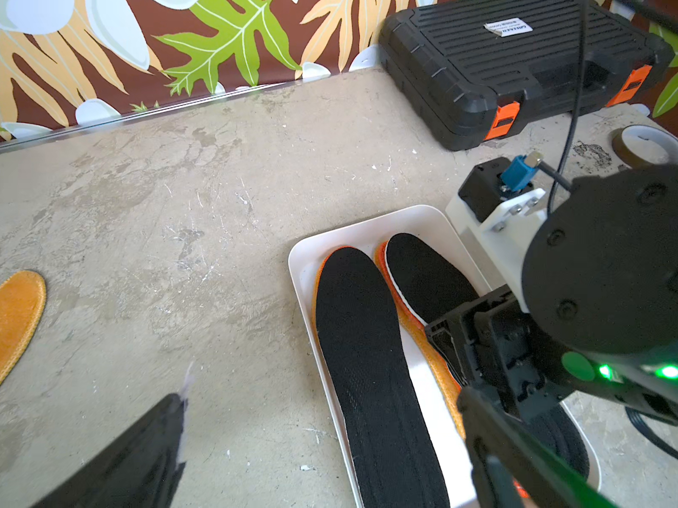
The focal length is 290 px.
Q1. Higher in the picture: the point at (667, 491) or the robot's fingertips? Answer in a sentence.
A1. In the picture, the robot's fingertips appear higher than the point at (667, 491).

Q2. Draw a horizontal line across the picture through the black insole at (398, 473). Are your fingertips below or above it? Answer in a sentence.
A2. The fingertips appear above the black insole at (398, 473) in the picture.

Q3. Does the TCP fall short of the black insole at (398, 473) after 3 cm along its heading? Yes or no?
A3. Yes.

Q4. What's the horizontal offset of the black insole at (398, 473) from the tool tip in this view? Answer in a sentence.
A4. Lining my fingers up with the black insole at (398, 473) takes a sideways move of 5.7 cm to the right.

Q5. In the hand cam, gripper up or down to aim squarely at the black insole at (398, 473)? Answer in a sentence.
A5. In image space, the end effector points at the black insole at (398, 473) after moving down.

